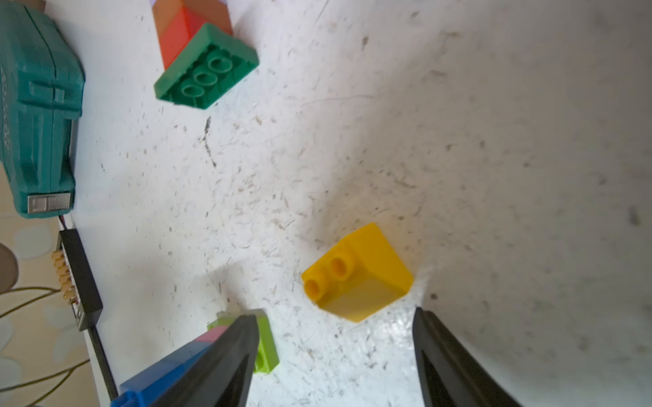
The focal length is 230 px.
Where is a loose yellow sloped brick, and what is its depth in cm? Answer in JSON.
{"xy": [358, 273], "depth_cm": 9.1}
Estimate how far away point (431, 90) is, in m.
0.10
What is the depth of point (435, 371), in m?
0.07
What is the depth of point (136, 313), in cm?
27.8
